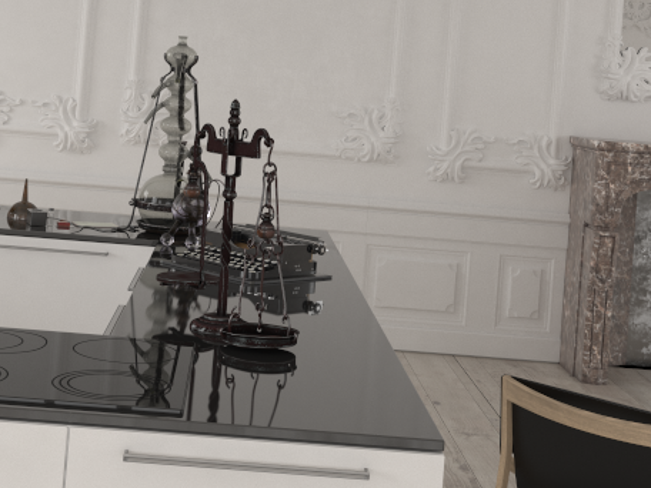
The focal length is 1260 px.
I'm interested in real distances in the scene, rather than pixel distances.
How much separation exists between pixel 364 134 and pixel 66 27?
173cm

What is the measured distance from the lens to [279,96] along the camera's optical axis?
6.87m

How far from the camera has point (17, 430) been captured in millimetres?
1970

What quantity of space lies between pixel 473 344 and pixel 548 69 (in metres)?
1.56

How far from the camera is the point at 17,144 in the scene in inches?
268

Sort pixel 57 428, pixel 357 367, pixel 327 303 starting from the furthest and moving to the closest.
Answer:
pixel 327 303, pixel 357 367, pixel 57 428

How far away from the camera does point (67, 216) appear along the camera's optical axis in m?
4.41

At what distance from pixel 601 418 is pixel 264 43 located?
4333 mm

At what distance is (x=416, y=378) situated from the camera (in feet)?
21.2

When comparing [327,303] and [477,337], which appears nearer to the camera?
[327,303]

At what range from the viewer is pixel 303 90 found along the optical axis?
687cm

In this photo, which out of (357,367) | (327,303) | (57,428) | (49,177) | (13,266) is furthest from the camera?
(49,177)

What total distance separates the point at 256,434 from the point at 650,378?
5.30 metres

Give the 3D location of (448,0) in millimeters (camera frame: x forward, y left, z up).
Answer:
(6859, -682, 1328)

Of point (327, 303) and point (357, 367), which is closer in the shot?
point (357, 367)

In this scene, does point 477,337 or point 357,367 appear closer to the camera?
point 357,367

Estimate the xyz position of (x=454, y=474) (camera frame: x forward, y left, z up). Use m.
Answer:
(4.95, -0.48, -0.85)

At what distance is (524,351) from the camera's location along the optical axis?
7.11 metres

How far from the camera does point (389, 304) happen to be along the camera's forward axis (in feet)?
23.1

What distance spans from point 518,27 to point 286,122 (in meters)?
1.38

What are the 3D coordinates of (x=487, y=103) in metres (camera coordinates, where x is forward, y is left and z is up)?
(6.95, -0.89, 0.77)

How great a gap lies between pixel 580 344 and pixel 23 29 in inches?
134

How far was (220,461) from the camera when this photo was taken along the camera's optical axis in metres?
1.97
